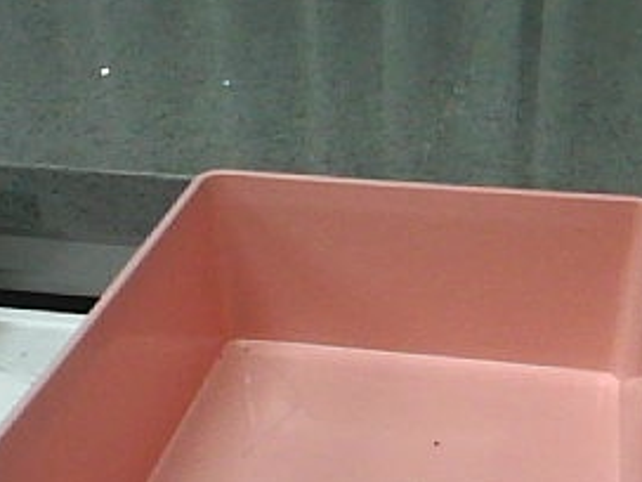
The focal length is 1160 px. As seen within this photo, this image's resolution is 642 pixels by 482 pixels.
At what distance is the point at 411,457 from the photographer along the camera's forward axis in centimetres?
55.6

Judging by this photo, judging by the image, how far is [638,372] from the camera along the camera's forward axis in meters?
0.52

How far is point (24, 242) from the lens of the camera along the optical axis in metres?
0.68

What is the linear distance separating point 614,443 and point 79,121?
369mm

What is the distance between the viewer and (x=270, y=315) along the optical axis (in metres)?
0.64

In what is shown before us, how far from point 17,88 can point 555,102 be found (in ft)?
1.13

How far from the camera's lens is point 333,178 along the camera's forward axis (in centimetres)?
60.4

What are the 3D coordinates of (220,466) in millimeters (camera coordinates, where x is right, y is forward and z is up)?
(-48, 550, -108)

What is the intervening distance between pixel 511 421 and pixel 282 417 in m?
0.12

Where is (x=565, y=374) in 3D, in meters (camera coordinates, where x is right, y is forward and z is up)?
(0.131, 0.615, -0.071)

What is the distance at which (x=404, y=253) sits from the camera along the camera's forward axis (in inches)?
24.01

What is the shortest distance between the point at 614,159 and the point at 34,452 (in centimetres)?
36.8

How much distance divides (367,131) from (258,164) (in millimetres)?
80

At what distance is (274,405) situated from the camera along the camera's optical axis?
59.6 centimetres

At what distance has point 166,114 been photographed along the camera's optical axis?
724mm

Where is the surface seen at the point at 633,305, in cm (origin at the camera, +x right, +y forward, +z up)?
(15.6, 57.4, -3.2)

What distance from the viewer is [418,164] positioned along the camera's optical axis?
64.9cm

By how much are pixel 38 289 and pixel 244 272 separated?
141 mm
